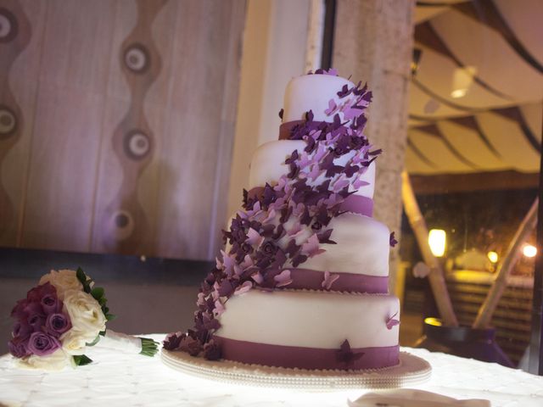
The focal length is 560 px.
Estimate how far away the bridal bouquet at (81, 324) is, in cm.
118.0
